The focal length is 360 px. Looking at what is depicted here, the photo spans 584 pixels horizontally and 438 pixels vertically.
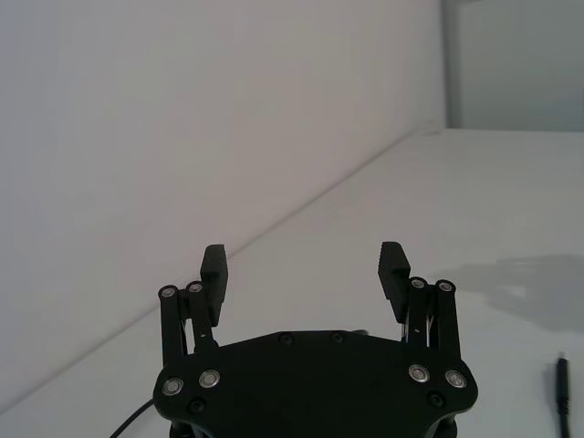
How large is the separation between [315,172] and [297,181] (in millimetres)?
42

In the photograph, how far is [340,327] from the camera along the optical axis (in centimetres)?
35.6

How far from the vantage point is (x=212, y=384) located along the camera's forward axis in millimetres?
104

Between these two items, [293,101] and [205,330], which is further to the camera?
[293,101]

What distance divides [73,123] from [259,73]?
24.9 cm

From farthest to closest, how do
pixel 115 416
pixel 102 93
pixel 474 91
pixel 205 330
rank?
pixel 474 91, pixel 102 93, pixel 115 416, pixel 205 330

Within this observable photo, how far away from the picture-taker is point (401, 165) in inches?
24.28

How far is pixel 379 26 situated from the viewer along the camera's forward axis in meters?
0.655

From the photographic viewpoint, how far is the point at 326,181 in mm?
644

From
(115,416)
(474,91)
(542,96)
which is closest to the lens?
(115,416)

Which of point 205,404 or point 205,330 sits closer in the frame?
point 205,404

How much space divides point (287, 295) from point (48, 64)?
1.094 feet

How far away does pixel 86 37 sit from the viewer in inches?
13.65

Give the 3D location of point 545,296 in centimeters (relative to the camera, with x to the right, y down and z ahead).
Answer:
(22.0, 6.6, 30.8)

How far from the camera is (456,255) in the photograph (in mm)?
387

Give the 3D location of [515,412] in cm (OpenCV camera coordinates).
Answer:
(15.1, 13.0, 24.0)

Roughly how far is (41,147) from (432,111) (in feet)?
2.570

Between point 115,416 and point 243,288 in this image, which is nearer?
point 115,416

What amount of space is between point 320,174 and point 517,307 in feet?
1.266

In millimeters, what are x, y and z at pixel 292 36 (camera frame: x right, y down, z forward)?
(2, -270, 526)

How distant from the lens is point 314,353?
112 millimetres

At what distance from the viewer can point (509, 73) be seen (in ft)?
2.224

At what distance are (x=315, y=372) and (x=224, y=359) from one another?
0.028 meters
